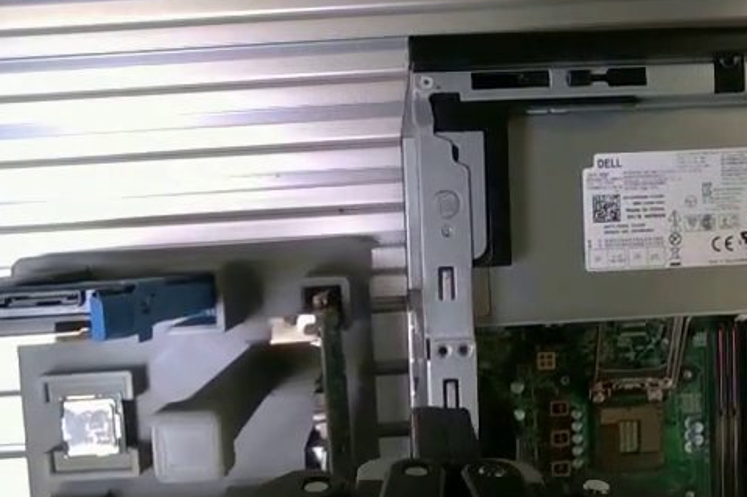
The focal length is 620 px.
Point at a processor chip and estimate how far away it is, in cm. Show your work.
Pixel: (89, 416)
Edge pixels: (61, 427), (122, 424)
Size in the image = sqrt((122 - 61)**2 + (427 - 424)**2) = 61 px
True size ~ 3.6 cm
Distance = focal length * true size / size in the image = 620 * 3.6 / 61 = 36.6 cm
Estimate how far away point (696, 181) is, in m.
0.223
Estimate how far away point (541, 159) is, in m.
0.222
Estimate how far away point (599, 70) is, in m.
0.211
